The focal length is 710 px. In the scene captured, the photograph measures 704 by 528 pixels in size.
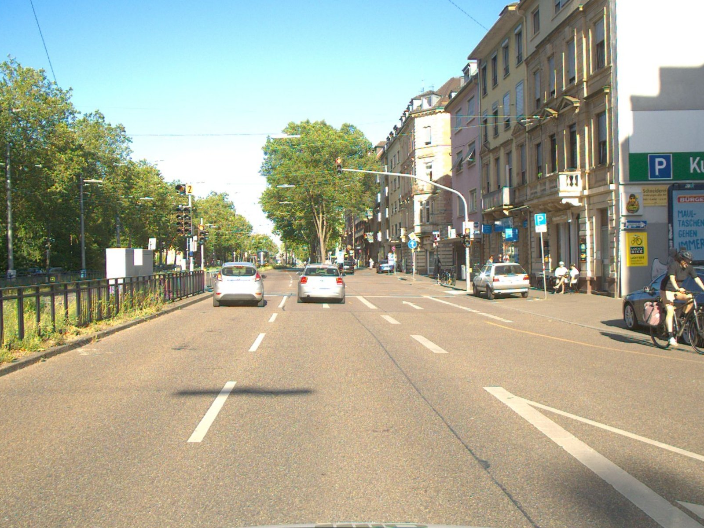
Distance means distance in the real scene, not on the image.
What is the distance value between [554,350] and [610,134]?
1742 cm

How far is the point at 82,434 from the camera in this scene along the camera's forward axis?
20.7ft

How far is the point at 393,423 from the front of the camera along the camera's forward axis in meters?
6.87

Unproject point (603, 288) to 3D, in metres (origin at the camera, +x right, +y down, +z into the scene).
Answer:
(10.19, 0.96, 29.12)

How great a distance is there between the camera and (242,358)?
11.1 m

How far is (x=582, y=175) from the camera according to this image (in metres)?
29.7

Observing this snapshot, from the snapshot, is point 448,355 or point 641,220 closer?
point 448,355

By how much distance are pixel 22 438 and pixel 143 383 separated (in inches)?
106

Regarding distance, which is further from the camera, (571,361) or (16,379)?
(571,361)

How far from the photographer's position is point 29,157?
196 ft

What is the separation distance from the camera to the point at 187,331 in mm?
15178

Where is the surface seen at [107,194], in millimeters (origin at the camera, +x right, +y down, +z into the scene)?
(-27537, -7405, 79194)

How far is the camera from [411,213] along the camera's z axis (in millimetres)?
78436

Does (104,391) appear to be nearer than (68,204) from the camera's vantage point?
Yes

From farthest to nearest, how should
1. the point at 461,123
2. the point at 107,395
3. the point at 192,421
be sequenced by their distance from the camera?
1. the point at 461,123
2. the point at 107,395
3. the point at 192,421

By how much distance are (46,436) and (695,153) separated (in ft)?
87.7

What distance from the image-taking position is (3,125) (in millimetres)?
58467

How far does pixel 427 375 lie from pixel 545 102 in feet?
89.5

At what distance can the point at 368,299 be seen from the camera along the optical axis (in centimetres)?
2875

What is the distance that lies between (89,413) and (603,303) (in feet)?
67.6

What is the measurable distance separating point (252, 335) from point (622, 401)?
8.09 m

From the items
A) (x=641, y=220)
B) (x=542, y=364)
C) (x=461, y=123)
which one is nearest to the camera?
(x=542, y=364)

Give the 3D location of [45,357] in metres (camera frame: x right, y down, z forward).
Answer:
(-4.62, 1.34, 10.60)
